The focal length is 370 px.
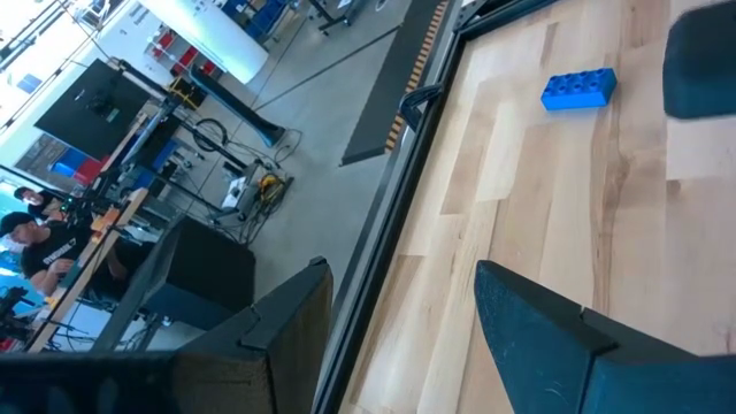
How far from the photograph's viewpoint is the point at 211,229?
244.2cm

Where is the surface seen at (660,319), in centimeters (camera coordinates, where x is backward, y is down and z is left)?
(-24.8, 7.3, -19.5)

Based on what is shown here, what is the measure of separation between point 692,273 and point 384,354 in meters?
0.27

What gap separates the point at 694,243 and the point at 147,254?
9.428ft

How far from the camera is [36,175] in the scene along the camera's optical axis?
3519 mm

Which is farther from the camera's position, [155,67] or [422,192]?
[155,67]

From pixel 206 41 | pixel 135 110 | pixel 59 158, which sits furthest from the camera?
pixel 206 41

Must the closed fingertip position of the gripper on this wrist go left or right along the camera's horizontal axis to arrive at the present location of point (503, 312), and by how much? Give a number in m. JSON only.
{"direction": "right", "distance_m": 0.021}

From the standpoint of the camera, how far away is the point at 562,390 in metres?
0.07

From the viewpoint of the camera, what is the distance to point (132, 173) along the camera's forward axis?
2.82 metres

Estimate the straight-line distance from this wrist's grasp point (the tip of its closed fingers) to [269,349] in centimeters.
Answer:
5.7

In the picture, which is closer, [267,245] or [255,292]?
[255,292]

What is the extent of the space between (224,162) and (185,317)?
1.61 metres

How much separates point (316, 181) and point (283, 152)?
881 millimetres

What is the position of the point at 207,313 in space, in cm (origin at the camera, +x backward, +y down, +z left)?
(-209.7, 58.2, 92.7)

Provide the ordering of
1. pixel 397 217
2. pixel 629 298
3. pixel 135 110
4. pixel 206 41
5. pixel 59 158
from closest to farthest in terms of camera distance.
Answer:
pixel 629 298
pixel 397 217
pixel 135 110
pixel 59 158
pixel 206 41

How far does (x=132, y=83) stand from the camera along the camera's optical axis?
262.7cm

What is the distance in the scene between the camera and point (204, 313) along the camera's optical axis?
82.40 inches

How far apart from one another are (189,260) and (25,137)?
2.80 m

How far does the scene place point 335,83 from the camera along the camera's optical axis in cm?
338.3

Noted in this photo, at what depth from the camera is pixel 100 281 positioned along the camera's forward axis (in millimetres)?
2465

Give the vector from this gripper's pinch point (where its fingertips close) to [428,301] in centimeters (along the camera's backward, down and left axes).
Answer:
(-27.7, 7.6, -4.9)

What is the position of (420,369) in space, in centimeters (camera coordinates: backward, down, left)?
(-35.1, 15.0, -4.6)

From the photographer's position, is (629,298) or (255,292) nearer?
(629,298)

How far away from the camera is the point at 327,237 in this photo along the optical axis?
2.13m

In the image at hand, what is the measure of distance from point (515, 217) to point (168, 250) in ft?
7.37

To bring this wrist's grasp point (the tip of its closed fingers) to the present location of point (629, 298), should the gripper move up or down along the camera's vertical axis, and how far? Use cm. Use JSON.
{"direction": "down", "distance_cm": 4.5}
